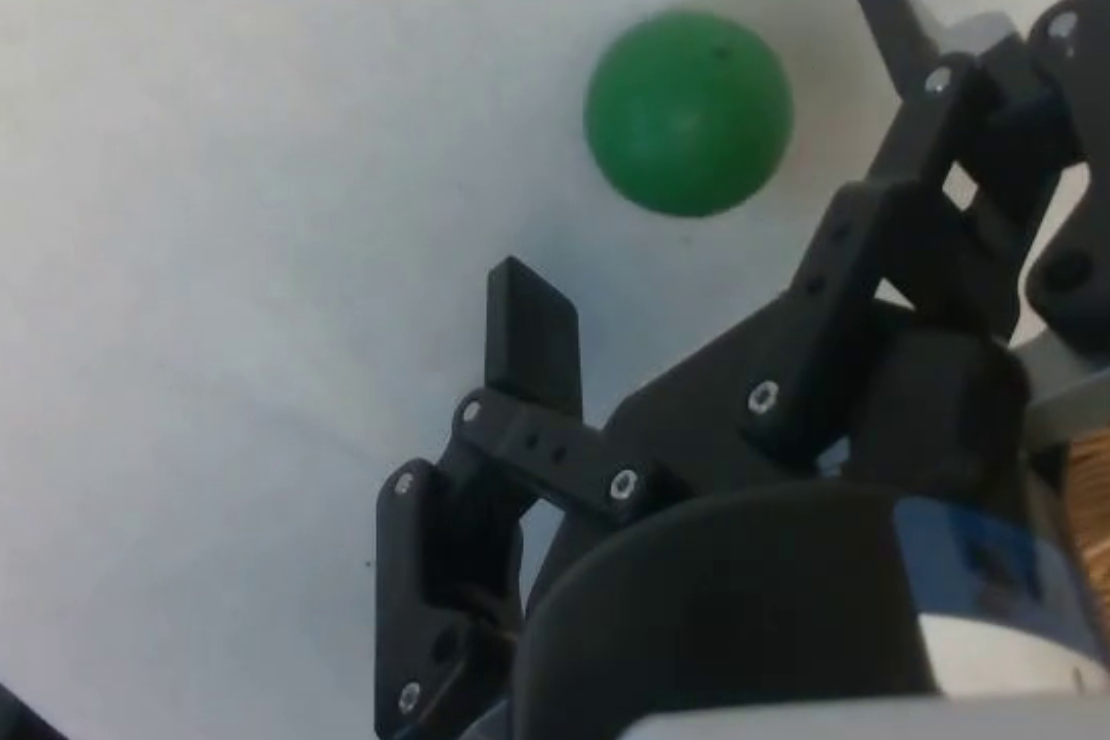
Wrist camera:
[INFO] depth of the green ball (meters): 0.24
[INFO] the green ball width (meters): 0.04
